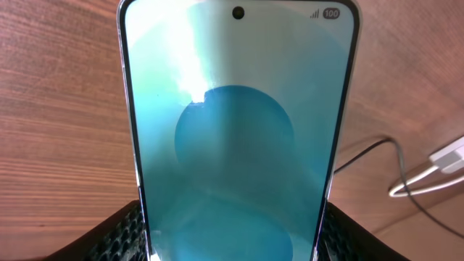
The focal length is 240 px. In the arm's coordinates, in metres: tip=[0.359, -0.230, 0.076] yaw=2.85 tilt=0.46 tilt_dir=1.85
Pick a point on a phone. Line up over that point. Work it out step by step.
Phone: pixel (237, 65)
Going straight down, the gripper lands at: (230, 214)
Offset right in the image: about 0.007 m
Offset up in the image: about 0.055 m
Image right, in the arm's axes = (cos(yaw), sin(yaw)) = (cos(2.85), sin(2.85)) = (-0.958, 0.287)
Image up, in the arm's axes = (-sin(yaw), cos(yaw)) = (-0.287, -0.958)
Move = offset right * image right + offset up * image up = 0.007 * (-0.958, 0.287) + 0.055 * (-0.287, -0.958) = (-0.022, -0.051) m
New position = tip + move = (0.359, -0.230) + (-0.022, -0.051) = (0.337, -0.281) m
Distance to move = sqrt((-0.022)^2 + (-0.051)^2) = 0.056 m
Already lined up (within 0.02 m)? 0.056 >= 0.02, so no
